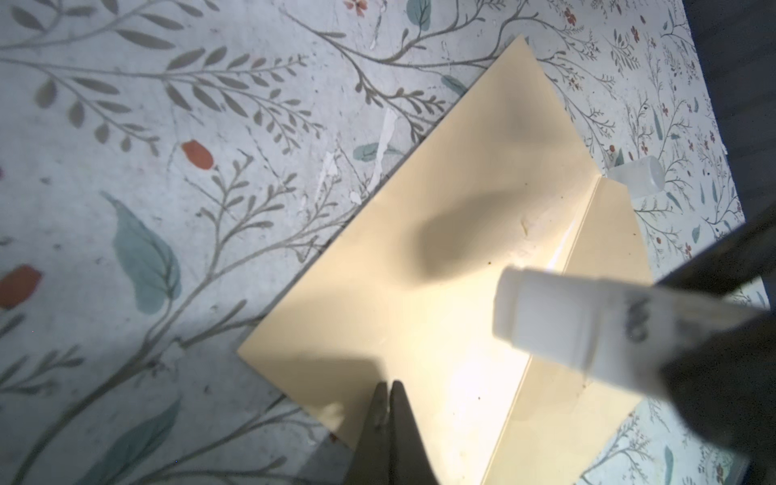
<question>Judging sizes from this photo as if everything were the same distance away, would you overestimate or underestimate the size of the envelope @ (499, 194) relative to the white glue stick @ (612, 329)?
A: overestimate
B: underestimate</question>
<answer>B</answer>
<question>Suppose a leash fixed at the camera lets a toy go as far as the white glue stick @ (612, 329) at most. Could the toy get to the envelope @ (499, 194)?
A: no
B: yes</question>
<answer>A</answer>
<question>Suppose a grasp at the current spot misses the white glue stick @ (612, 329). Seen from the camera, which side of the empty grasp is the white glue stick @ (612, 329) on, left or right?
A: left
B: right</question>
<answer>B</answer>
